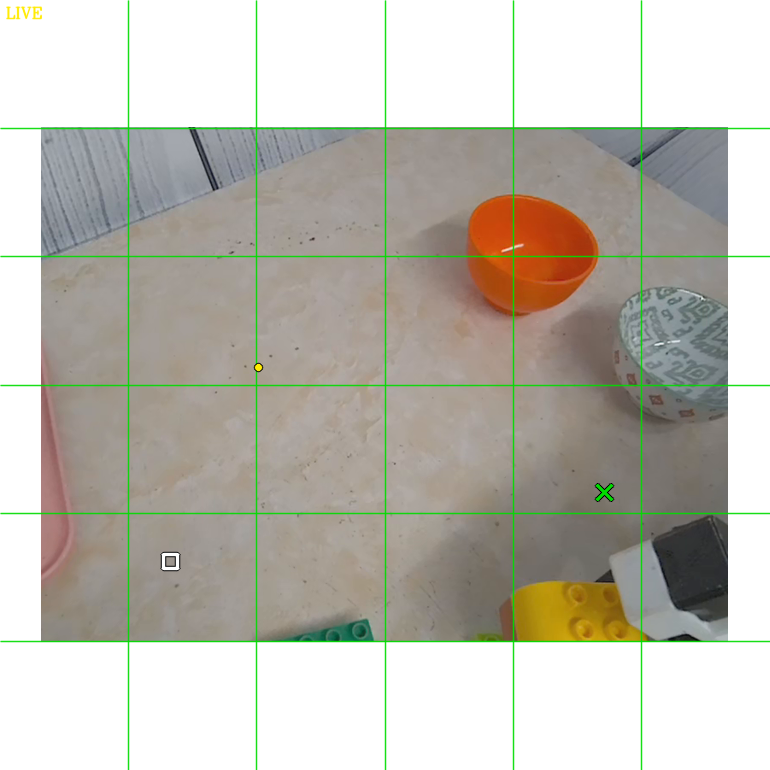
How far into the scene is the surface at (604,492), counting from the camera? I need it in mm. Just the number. 434
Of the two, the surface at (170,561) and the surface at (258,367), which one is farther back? surface at (258,367)
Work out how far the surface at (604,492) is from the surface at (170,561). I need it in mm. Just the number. 310
